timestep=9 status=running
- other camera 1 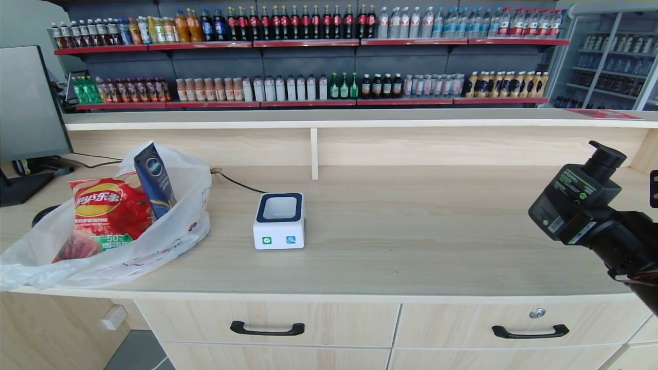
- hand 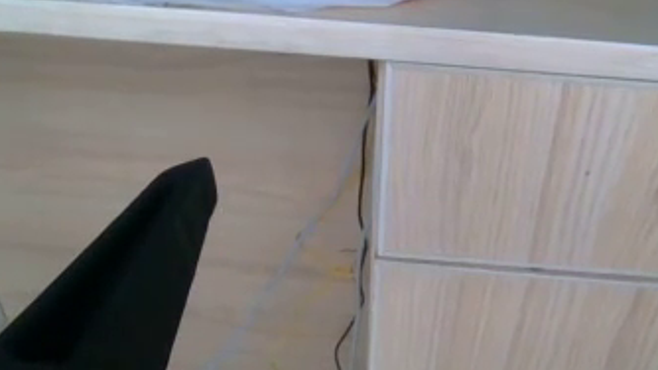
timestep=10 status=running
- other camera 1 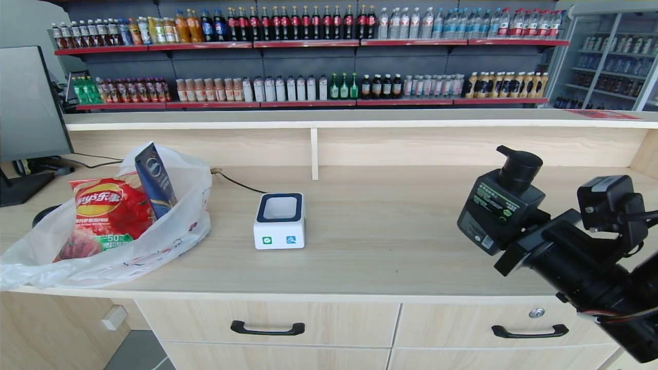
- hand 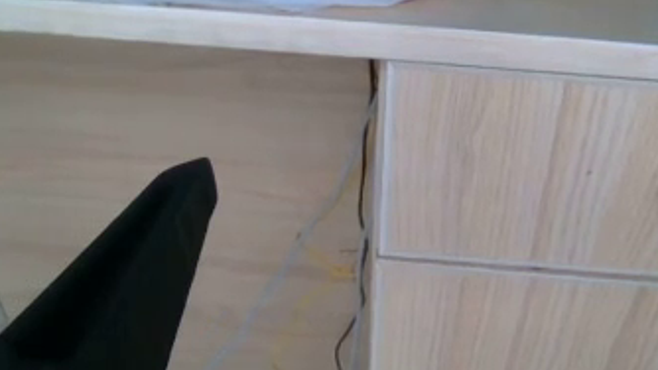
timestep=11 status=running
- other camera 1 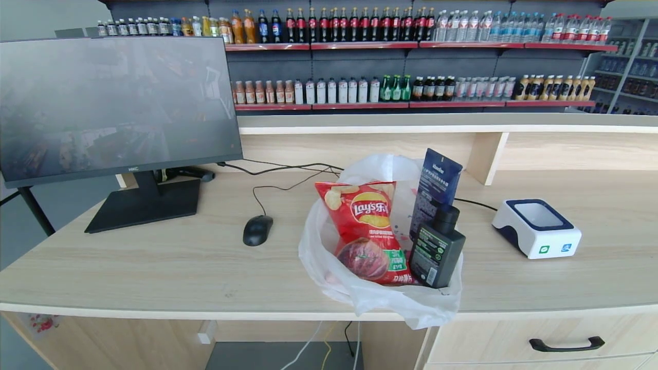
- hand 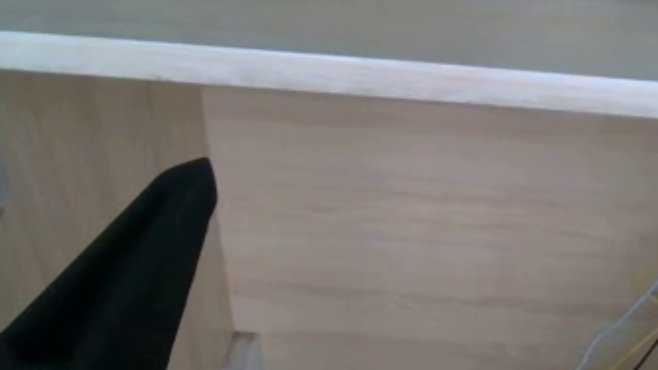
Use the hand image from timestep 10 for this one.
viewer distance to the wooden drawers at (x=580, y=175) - 13.5 in
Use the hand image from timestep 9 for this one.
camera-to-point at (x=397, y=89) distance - 13.0 in
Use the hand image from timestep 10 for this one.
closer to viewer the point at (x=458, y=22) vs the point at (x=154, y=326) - the point at (x=154, y=326)
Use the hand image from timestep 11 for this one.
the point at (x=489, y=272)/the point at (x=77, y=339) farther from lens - the point at (x=489, y=272)
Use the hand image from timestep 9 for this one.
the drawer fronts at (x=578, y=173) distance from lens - 13.5 in
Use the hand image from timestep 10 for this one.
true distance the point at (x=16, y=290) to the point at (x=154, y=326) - 48.4 in
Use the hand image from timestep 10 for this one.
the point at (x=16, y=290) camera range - 47.5 in
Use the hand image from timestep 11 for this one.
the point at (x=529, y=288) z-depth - 36.9 in
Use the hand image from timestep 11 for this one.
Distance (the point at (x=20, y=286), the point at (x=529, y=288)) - 27.6 in
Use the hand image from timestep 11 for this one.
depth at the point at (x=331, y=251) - 37.1 in
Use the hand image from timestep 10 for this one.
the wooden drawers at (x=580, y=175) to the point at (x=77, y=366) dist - 12.4 in
